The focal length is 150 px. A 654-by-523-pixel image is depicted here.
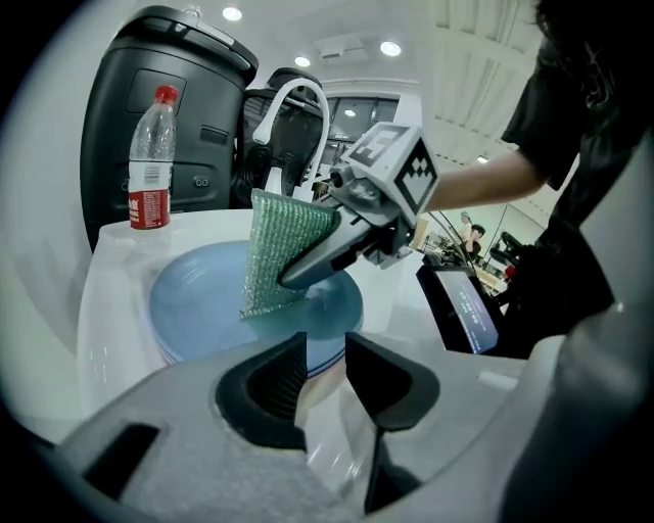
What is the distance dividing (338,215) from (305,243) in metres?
0.046

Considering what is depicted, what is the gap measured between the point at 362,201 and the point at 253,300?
14.2 cm

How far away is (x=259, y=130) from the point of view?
0.664 ft

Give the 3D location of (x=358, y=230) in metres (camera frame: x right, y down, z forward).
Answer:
(0.027, -0.026, 0.133)

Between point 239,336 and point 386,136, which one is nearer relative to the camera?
point 386,136

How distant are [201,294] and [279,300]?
10.1cm

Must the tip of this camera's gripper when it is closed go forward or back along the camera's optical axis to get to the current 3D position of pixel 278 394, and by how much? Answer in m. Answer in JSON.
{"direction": "back", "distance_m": 0.050}

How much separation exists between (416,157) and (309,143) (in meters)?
0.914

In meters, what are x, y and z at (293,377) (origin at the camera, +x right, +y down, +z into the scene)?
(-0.019, 0.067, 0.074)

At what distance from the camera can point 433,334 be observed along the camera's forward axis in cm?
20.4

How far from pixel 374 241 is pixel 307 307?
0.113 metres

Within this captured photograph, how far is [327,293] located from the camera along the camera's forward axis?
21.0cm

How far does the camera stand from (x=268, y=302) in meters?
0.155

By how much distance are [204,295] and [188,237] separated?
12.8 centimetres

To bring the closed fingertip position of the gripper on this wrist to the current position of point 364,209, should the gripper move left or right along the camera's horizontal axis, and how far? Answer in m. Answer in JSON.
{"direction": "right", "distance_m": 0.026}

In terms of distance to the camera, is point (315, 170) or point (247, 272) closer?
point (247, 272)

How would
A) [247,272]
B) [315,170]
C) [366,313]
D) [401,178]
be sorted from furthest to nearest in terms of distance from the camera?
[315,170] > [366,313] > [247,272] > [401,178]

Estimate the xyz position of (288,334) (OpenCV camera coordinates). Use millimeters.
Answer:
(-41, 81, 153)

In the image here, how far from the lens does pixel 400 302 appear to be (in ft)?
0.876

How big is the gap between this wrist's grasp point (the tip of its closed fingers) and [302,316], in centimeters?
7.7

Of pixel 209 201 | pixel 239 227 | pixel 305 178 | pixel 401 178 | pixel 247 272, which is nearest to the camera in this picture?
pixel 401 178

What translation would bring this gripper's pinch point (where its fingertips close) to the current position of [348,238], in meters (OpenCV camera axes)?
(0.011, -0.072, 0.023)

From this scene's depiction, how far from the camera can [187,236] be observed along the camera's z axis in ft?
0.686

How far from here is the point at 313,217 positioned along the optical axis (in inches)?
5.47

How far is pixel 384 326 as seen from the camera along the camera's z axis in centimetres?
21.0

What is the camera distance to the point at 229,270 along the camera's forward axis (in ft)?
0.701

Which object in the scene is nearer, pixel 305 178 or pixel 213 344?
pixel 213 344
